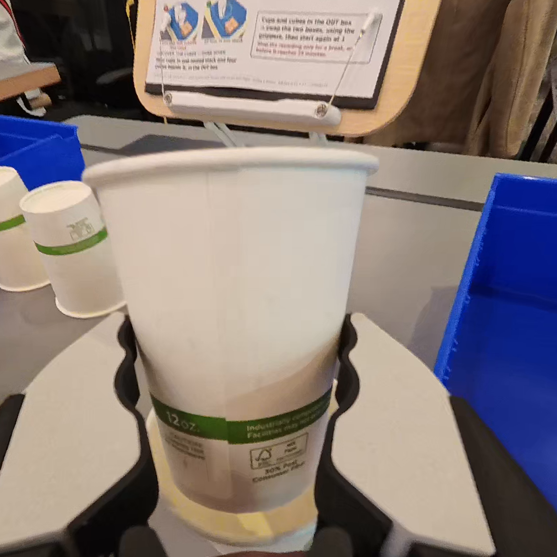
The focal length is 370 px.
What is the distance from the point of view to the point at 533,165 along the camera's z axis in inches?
24.23

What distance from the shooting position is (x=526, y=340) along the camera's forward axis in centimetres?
32.9

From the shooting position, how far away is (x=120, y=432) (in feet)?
0.23

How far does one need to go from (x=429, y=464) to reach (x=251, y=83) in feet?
1.47

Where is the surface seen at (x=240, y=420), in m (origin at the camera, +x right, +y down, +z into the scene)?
(-0.012, 0.044, 0.105)

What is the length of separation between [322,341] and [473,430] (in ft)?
0.14

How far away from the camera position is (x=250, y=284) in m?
0.09

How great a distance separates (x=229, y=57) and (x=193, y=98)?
0.06 metres

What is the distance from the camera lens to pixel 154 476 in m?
0.07

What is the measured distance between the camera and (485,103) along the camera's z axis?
1.57m

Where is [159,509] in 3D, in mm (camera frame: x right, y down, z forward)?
(-77, 149, 208)

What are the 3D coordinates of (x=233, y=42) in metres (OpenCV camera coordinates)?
(-0.055, -0.248, 0.447)

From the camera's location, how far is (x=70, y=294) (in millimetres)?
344

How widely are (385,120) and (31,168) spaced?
16.45 inches

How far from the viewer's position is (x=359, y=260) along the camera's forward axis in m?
0.43

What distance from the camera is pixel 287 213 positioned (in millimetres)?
90

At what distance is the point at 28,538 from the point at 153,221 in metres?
0.07
